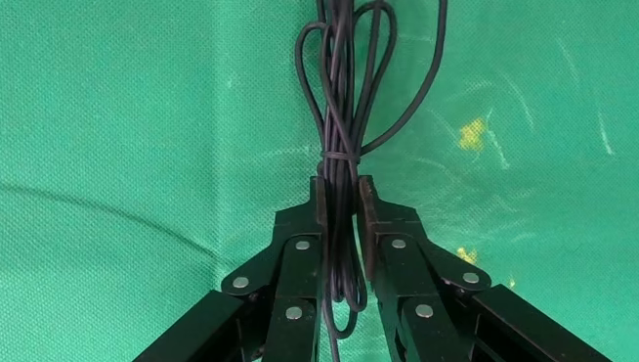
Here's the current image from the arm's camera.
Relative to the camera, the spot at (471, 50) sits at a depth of 18.6 centimeters.
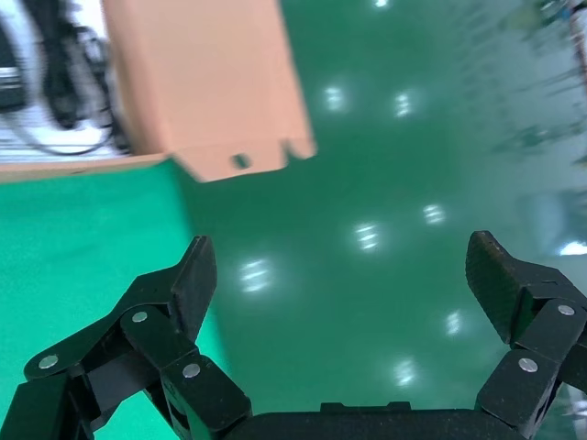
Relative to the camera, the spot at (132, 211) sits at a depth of 48.5 centimeters.
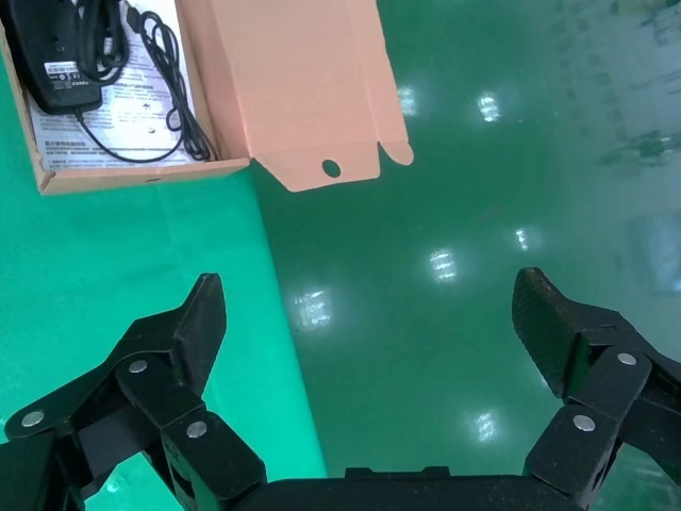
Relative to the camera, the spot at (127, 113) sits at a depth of 43.2 centimeters.
